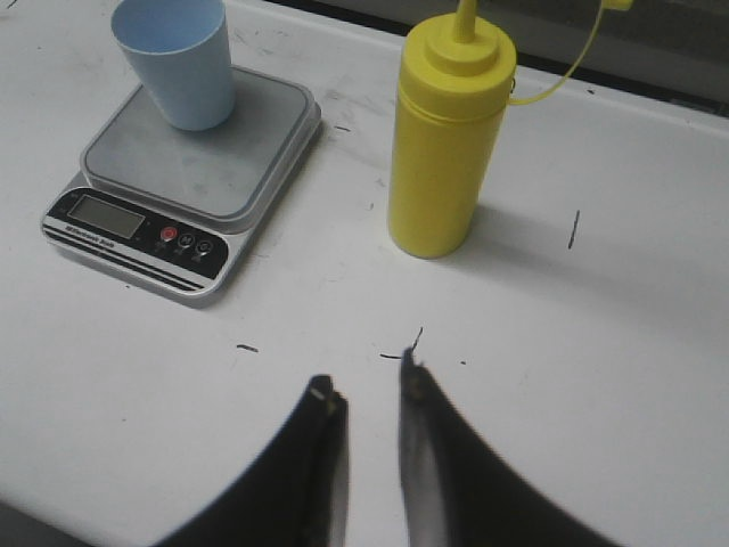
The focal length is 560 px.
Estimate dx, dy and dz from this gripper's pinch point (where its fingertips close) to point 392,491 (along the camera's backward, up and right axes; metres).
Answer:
(-0.225, -0.108, 0.016)

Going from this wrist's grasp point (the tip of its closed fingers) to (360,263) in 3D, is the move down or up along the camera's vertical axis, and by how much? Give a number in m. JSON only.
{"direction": "up", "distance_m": 0.029}

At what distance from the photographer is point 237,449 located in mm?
352

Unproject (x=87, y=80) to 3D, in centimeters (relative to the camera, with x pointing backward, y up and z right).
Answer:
(-51.6, 16.4, -25.0)

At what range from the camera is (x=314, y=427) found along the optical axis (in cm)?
8.8

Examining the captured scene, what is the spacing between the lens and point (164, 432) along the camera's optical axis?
35.7cm

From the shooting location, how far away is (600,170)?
46.8 centimetres

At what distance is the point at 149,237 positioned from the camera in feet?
1.33

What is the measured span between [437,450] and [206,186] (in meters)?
0.36

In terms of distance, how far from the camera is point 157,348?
0.39m

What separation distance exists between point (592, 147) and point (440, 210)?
19.4 cm

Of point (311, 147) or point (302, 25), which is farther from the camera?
point (302, 25)

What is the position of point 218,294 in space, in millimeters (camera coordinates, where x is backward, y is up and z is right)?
(-405, -25, -103)

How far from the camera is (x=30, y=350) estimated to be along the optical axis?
15.07 inches

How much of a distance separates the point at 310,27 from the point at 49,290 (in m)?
0.34

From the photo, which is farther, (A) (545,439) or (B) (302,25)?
(B) (302,25)

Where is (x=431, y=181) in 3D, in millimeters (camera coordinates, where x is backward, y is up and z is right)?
(-341, 48, 43)

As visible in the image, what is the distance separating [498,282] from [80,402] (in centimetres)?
29.7

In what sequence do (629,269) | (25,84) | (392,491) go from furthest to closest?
1. (25,84)
2. (629,269)
3. (392,491)

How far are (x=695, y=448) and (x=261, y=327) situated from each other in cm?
29.1

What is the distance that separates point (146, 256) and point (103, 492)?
0.15m

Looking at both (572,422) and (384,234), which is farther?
(384,234)

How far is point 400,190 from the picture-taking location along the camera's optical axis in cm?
37.0

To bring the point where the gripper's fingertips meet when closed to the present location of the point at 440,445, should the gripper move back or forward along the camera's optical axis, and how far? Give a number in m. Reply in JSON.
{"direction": "back", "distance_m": 0.034}

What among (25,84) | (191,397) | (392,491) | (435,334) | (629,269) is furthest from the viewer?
(25,84)

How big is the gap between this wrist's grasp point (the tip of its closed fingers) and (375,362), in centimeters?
26.9

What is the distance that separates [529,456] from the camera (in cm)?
35.2
